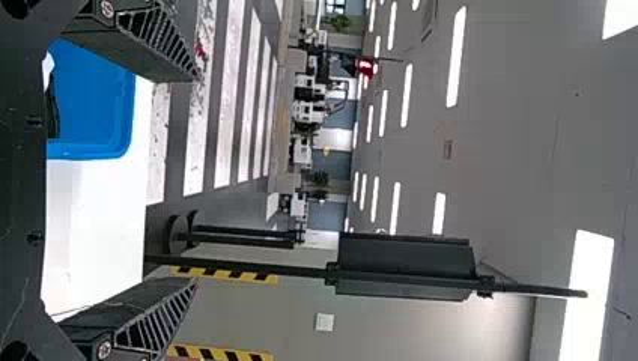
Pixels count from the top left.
Let me know the depth of the surface at (345, 113). Use feet.
=> ~34.0 feet
depth check: the surface at (563, 184) vs the surface at (358, 107), which is farther
=> the surface at (358, 107)
What's the straight distance from the surface at (563, 203) over to the surface at (413, 106)? Use feet.
=> ~12.9 feet
Distance of the surface at (563, 203) from the lens? Use feet.
=> ~7.0 feet
If you measured straight from the surface at (358, 107) to the surface at (345, 113) with a ruler, what would you get? Use feet.
=> ~1.5 feet
Compute the depth of the surface at (542, 208) in camera coordinates. Use feet.
=> ~7.6 feet
Compute the norm of the vector from the surface at (563, 184) to the surface at (542, 208). Use feet.
=> ~0.8 feet
